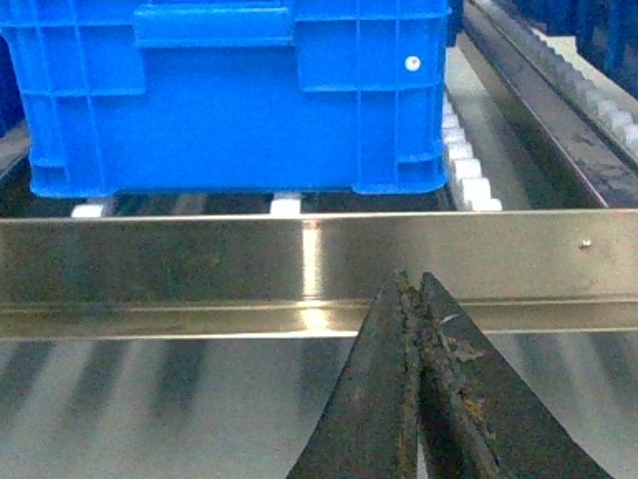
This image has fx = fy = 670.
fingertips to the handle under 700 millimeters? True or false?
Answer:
True
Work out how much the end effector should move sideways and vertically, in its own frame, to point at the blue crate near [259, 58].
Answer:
Left: 71 millimeters / down: 103 millimeters
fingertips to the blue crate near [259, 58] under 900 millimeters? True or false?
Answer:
True
